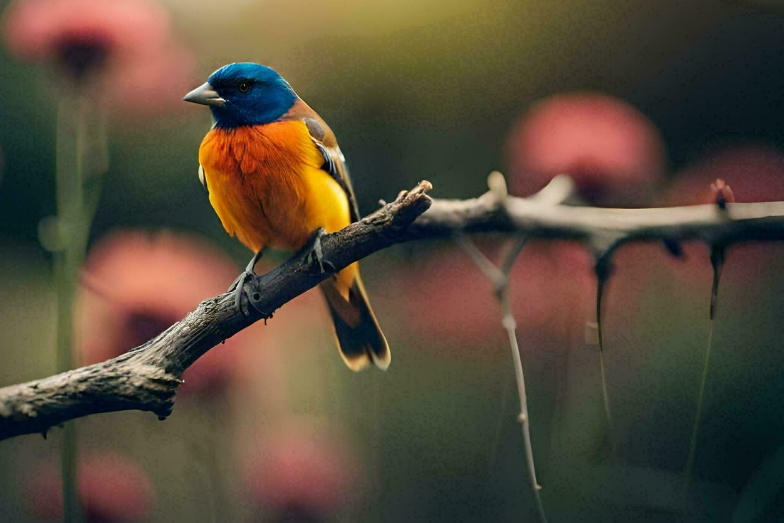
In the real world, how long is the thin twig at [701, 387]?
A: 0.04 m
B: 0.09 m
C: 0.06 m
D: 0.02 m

B

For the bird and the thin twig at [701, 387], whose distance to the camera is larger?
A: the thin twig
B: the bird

B

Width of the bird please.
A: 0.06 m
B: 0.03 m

A

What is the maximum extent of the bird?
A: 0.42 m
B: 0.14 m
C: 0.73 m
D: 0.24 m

B

